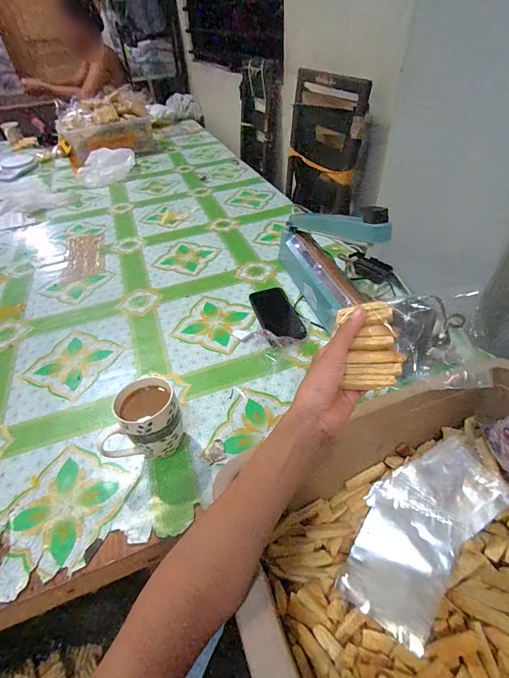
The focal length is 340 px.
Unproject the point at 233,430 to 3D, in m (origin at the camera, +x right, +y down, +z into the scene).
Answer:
(-0.032, 0.142, 0.523)

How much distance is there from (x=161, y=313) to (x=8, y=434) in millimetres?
357

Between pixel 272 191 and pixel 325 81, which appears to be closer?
pixel 325 81

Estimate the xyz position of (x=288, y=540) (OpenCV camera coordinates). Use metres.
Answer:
(0.047, 0.275, 0.460)

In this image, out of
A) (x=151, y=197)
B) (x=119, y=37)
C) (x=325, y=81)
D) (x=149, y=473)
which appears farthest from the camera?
(x=119, y=37)

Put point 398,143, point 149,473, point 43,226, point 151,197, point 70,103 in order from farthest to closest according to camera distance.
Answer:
point 70,103 → point 151,197 → point 43,226 → point 398,143 → point 149,473

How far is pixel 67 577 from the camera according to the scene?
39.5 centimetres

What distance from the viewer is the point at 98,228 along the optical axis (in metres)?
1.09

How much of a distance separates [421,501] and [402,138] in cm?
64.7

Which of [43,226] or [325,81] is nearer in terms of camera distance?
[325,81]

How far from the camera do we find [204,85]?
2.08 meters

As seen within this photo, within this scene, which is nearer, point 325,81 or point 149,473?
point 149,473

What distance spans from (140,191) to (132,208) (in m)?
0.15

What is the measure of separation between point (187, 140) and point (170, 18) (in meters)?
0.82

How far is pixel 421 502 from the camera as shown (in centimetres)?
44.7

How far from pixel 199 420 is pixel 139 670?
32.8 cm

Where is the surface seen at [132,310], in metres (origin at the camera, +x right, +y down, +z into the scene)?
(-0.281, -0.065, 0.778)

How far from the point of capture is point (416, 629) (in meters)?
0.37

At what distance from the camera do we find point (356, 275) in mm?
776

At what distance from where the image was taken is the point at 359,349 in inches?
13.28

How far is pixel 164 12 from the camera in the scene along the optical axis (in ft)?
6.29

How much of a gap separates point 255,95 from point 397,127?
3.054 ft

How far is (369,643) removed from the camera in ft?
1.22
